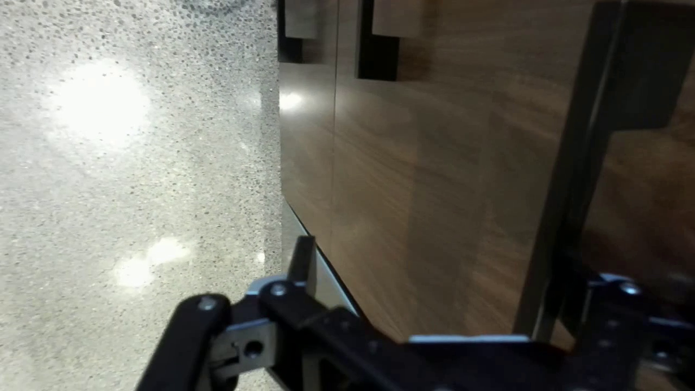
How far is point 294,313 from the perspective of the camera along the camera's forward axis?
0.340 feet

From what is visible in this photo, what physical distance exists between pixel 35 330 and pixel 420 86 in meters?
0.895

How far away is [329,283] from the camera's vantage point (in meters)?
0.561

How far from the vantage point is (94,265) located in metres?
0.779

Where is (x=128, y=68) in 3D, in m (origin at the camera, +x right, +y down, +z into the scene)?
(-0.380, -0.224, 0.685)

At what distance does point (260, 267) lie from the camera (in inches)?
36.35

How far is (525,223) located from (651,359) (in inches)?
4.02

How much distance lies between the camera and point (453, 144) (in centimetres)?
26.5

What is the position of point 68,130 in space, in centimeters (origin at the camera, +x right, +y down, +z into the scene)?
(-48.3, -11.7, 68.4)

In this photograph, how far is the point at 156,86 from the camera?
0.709 metres

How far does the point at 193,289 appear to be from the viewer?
2.882 feet

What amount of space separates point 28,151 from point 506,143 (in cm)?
77.8

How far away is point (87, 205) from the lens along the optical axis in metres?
0.737

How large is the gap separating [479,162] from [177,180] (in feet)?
2.236

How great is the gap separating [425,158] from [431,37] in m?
0.084

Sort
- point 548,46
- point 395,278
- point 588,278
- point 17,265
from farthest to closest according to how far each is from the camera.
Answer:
point 17,265, point 395,278, point 548,46, point 588,278

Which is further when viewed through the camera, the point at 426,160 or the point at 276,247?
the point at 276,247

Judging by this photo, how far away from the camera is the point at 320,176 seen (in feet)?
1.820

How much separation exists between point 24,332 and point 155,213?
0.339 metres

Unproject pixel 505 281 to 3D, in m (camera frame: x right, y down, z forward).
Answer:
(0.089, 0.048, 0.230)

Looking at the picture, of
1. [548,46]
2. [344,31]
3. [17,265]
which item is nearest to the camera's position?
[548,46]

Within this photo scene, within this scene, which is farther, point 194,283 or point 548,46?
point 194,283

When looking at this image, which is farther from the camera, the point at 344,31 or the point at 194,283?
the point at 194,283
